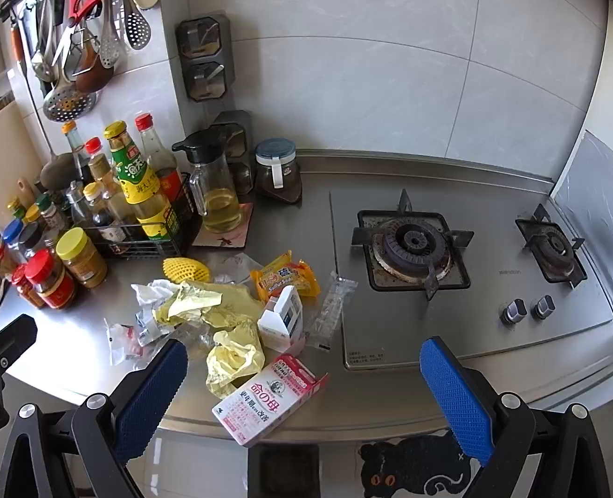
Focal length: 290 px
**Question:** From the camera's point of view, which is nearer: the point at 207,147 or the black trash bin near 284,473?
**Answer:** point at 207,147

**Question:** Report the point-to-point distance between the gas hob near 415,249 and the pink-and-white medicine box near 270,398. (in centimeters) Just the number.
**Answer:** 35.0

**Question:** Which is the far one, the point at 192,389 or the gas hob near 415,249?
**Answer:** gas hob near 415,249

